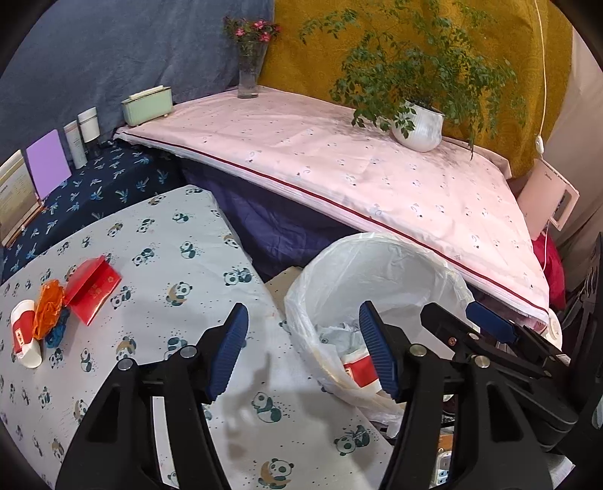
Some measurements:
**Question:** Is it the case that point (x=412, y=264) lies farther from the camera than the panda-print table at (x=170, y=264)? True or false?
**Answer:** True.

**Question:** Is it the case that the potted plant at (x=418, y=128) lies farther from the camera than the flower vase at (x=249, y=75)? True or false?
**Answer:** False.

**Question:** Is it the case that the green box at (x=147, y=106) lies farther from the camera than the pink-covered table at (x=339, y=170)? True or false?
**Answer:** True.

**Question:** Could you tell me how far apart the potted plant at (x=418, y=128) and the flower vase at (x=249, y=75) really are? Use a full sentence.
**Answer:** The distance of the potted plant at (x=418, y=128) from the flower vase at (x=249, y=75) is about 76.0 cm.

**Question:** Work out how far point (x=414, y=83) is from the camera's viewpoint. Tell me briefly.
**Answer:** The depth of point (x=414, y=83) is 50.0 cm.

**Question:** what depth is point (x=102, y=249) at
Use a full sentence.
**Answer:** From where the picture was taken, point (x=102, y=249) is about 27.4 cm away.

